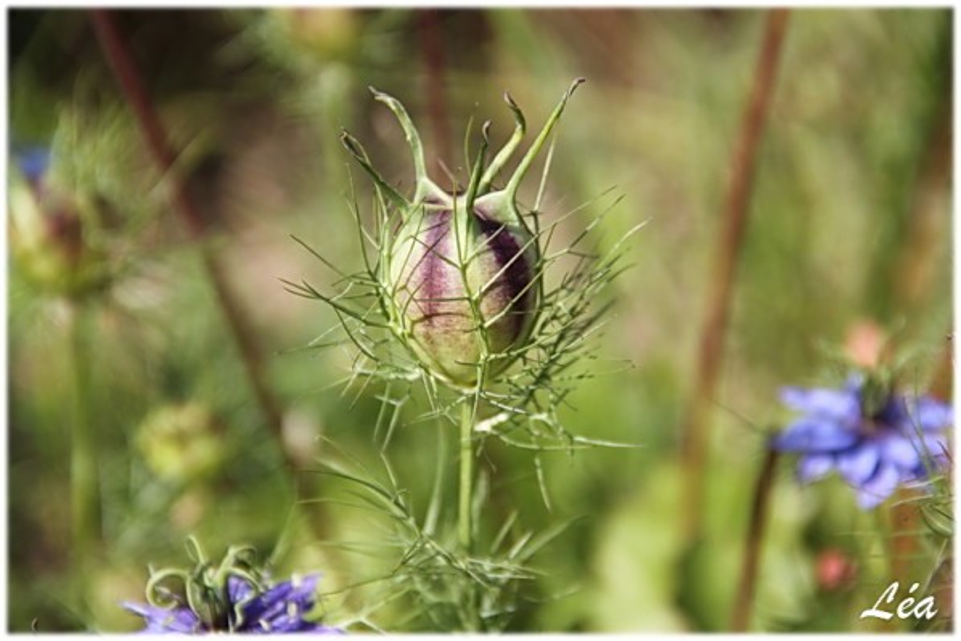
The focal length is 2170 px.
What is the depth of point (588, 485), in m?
0.48
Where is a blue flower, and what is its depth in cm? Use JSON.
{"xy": [243, 611], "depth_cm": 30.7}
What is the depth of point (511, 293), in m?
0.29
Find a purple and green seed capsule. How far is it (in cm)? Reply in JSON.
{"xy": [463, 259], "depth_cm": 29.0}
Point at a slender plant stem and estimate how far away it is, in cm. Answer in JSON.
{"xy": [725, 270], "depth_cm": 44.1}
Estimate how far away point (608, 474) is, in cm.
49.3
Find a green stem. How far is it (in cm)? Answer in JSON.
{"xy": [82, 452], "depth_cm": 42.1}
